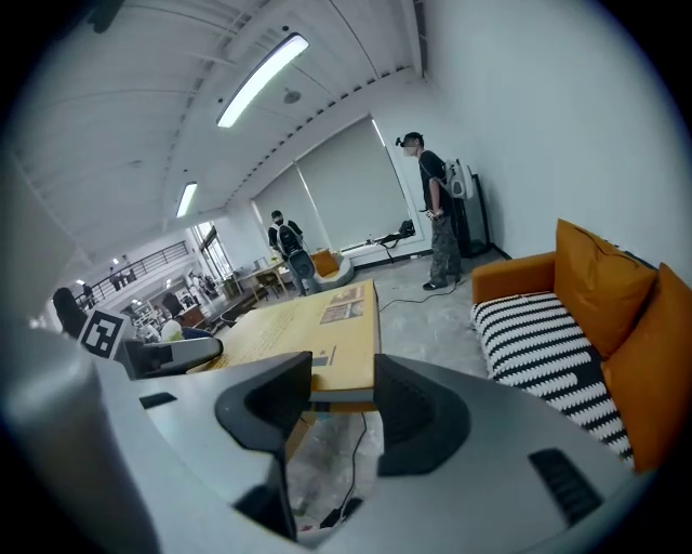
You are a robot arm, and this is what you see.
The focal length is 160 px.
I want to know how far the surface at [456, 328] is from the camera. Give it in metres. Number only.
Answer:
1.04
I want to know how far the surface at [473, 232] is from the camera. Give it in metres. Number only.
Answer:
1.83
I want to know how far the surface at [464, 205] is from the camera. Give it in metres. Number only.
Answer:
1.73
